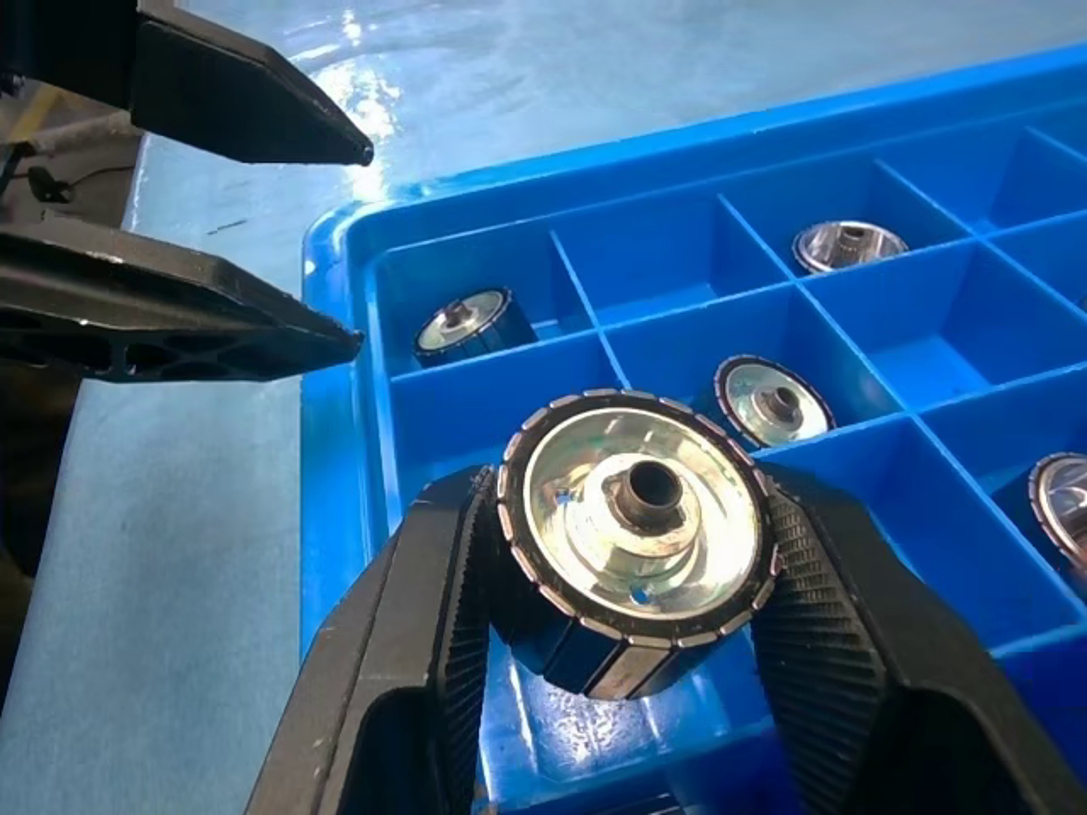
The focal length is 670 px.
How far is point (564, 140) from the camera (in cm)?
34.9
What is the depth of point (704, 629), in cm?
7.6
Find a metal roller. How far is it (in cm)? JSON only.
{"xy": [636, 547], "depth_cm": 7.9}
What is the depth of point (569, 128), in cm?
35.8
